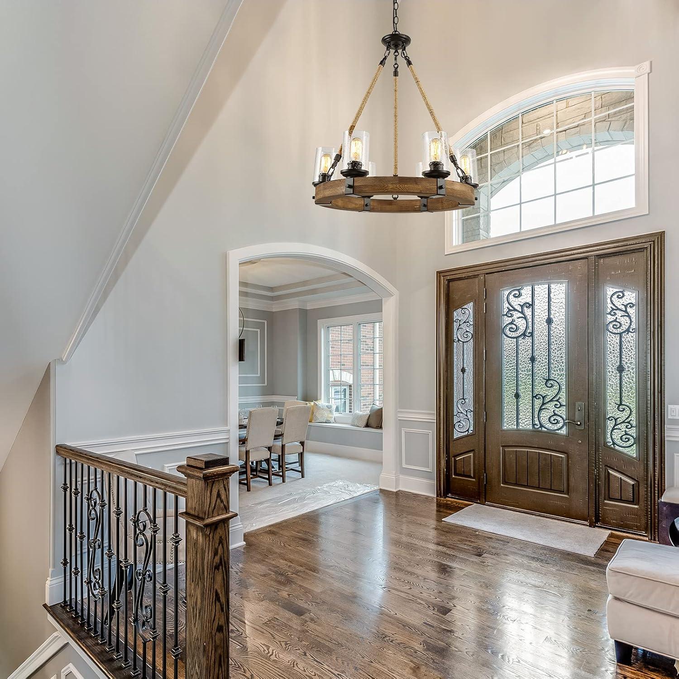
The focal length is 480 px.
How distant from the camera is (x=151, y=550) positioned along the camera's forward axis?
245 cm

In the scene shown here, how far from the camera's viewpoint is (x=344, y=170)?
8.27ft

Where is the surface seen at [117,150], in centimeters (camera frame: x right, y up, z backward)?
(-82, 70, -177)

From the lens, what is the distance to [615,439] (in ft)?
13.4

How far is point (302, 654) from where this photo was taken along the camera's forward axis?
2.37m

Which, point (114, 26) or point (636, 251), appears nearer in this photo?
point (114, 26)

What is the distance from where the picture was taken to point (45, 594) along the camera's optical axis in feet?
10.1

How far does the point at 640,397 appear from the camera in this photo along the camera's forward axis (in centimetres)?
393

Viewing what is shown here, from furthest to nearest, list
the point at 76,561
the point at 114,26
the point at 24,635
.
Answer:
the point at 24,635
the point at 76,561
the point at 114,26

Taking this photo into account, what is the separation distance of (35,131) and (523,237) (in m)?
4.19

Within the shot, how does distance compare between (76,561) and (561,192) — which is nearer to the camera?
(76,561)

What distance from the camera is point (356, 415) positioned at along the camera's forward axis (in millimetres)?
8062

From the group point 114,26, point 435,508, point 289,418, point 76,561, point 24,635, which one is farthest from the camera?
point 289,418

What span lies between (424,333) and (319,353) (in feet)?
13.5

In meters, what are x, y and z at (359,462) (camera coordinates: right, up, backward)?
(0.30, -1.89, -7.39)

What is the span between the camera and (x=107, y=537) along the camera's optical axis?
10.1 feet

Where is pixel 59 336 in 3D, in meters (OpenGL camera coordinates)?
(-1.59, 0.02, -2.73)

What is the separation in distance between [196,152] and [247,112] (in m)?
0.68

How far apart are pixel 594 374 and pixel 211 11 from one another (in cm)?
398

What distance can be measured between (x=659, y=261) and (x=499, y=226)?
1.53 metres

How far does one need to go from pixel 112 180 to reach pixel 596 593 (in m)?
3.48

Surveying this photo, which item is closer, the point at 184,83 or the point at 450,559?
the point at 184,83

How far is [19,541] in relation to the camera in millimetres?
3488
